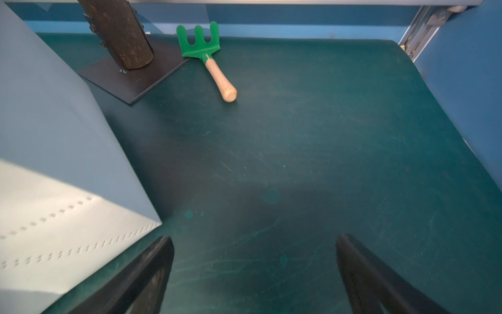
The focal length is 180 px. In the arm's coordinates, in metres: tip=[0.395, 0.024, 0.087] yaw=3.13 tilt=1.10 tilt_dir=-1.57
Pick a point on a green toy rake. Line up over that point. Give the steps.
Green toy rake: pixel (203, 49)
Going straight down, the gripper lands at: (257, 265)
Error right in the image ≈ -0.099 m
Error up in the image ≈ 0.315 m
Image right, in the arm's axes = (cos(yaw), sin(yaw)) = (cos(3.13), sin(3.13)) = (-1.000, 0.012)
Image up, in the arm's axes = (-sin(yaw), cos(yaw)) = (-0.012, -1.000)
Move = error right × image right + error up × image up = -0.099 × (-1.000, 0.012) + 0.315 × (-0.012, -1.000) = (0.095, -0.316) m
Target = tip + move = (0.395, 0.024) + (0.095, -0.316) = (0.490, -0.292) m
Distance to move = √(0.095² + (-0.316)²) = 0.330 m
Lined up to begin with (within 0.02 m)? 0.330 ≥ 0.02, so no
